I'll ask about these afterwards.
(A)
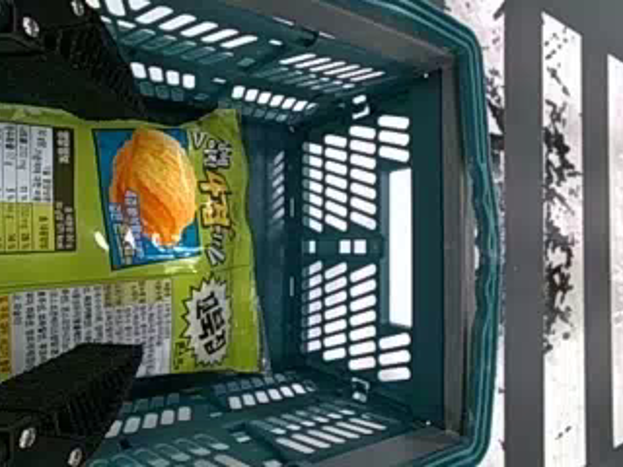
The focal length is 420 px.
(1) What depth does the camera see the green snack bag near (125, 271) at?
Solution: 8.2 inches
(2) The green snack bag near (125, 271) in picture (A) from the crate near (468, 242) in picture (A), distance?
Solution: 6.6 inches
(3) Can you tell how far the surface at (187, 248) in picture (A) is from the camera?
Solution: 9.1 inches
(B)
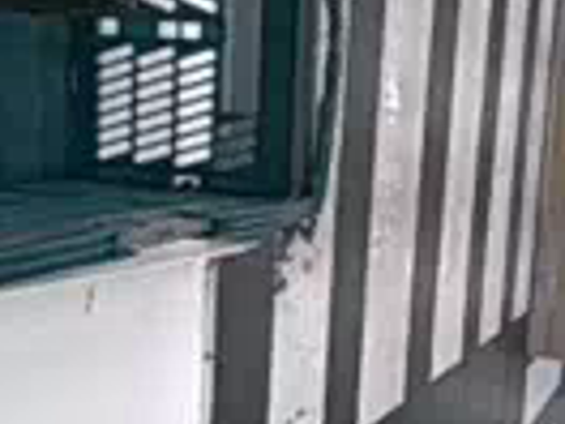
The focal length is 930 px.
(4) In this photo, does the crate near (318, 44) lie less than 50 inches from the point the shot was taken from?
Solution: yep
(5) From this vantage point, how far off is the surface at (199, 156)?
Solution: 22.2 inches
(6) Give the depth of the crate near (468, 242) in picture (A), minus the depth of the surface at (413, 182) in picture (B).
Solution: -138.2 inches
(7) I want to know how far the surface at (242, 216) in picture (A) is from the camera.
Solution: 10.7 inches
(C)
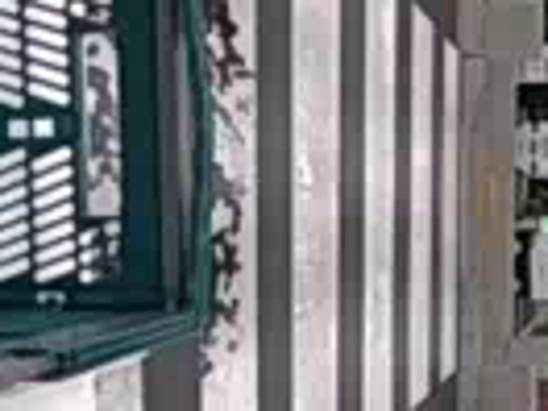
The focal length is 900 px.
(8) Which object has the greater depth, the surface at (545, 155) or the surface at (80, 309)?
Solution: the surface at (545, 155)
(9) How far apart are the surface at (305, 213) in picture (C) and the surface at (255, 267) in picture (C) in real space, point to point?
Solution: 20.2 inches
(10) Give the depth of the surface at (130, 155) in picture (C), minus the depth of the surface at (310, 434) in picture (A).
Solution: 9.2 inches
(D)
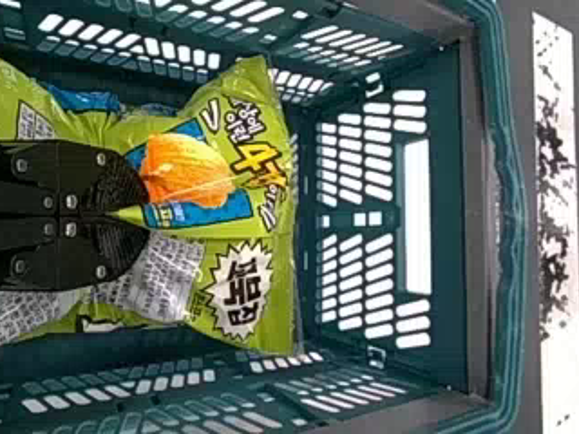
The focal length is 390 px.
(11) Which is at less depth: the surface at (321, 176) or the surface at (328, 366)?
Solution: the surface at (328, 366)
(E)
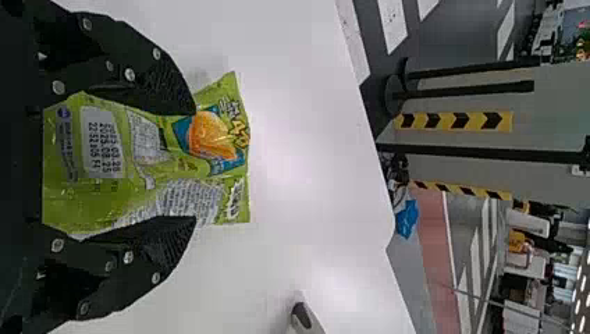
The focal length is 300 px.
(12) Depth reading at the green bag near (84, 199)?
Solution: 9.7 inches
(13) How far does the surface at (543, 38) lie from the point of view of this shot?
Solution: 329.0 inches
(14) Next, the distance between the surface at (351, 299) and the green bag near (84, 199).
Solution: 20.9 inches
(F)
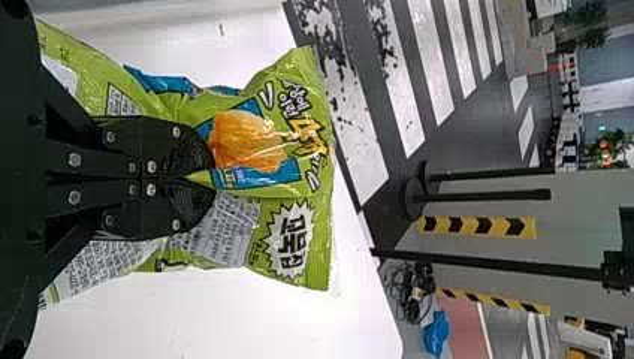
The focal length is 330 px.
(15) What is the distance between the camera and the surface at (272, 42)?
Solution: 20.3 inches
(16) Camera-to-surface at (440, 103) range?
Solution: 122.2 inches
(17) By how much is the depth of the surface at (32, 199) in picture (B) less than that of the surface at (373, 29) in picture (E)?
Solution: 64.0 inches
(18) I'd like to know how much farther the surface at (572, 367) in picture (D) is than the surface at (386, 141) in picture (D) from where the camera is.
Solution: 72.1 inches
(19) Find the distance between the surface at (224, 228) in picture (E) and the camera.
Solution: 14.1 inches
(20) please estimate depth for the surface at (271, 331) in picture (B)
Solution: 104.8 inches
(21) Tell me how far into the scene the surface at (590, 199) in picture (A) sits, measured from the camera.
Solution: 91.7 inches
